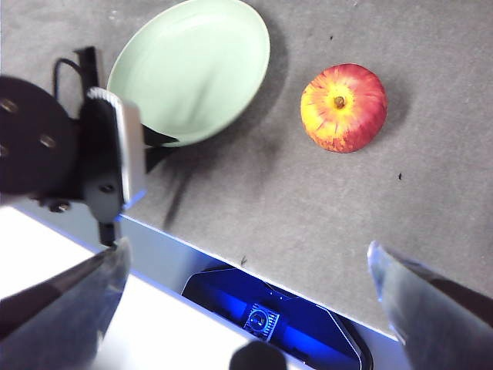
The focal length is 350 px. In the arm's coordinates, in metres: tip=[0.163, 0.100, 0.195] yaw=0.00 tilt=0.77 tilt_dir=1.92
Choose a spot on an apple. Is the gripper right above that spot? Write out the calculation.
Apple: at (344, 109)
Where the gripper would land: (317, 284)
Error right in the image: about 0.036 m
Error up in the image: about 0.129 m
Image right, in the arm's axes = (cos(yaw), sin(yaw)) = (cos(0.00), sin(0.00)) = (1.000, 0.000)
Image up, in the arm's axes = (-sin(yaw), cos(yaw)) = (0.000, 1.000)
Move = error right * image right + error up * image up = 0.036 * (1.000, 0.000) + 0.129 * (0.000, 1.000) = (0.036, 0.129) m
Target = tip + move = (0.163, 0.100) + (0.036, 0.129) = (0.199, 0.229) m
Length of the move = sqrt(0.036^2 + 0.129^2) = 0.134 m
Lined up (within 0.02 m)? 0.134 >= 0.02, so no
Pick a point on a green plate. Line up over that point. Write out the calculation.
Green plate: at (192, 66)
Where the gripper would land: (317, 284)
Error right in the image: about -0.136 m
Error up in the image: about 0.254 m
Image right, in the arm's axes = (cos(yaw), sin(yaw)) = (cos(0.00), sin(0.00)) = (1.000, 0.000)
Image up, in the arm's axes = (-sin(yaw), cos(yaw)) = (0.000, 1.000)
Move = error right * image right + error up * image up = -0.136 * (1.000, 0.000) + 0.254 * (0.000, 1.000) = (-0.136, 0.254) m
Target = tip + move = (0.163, 0.100) + (-0.136, 0.254) = (0.027, 0.354) m
Length of the move = sqrt((-0.136)^2 + 0.254^2) = 0.288 m
Lined up to begin with (within 0.02 m)? 0.288 >= 0.02, so no
